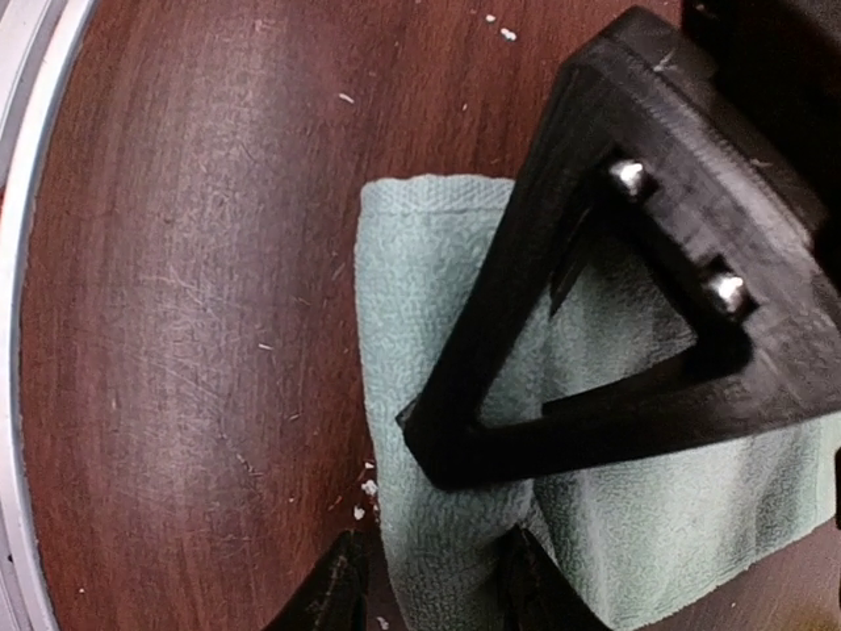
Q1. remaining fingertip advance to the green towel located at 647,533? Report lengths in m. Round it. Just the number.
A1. 0.01

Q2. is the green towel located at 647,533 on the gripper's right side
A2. Yes.

